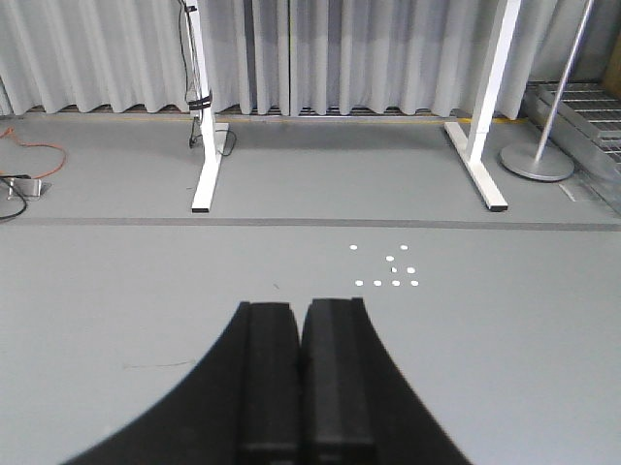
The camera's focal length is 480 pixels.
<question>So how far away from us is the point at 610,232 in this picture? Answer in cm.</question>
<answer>155.5</answer>
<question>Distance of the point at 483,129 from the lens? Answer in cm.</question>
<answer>180.0</answer>
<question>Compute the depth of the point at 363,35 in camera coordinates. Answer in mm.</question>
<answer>2069</answer>
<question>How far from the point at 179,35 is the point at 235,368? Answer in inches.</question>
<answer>87.3</answer>
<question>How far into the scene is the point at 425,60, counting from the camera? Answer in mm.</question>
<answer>2140</answer>
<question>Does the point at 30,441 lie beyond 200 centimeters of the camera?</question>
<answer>no</answer>
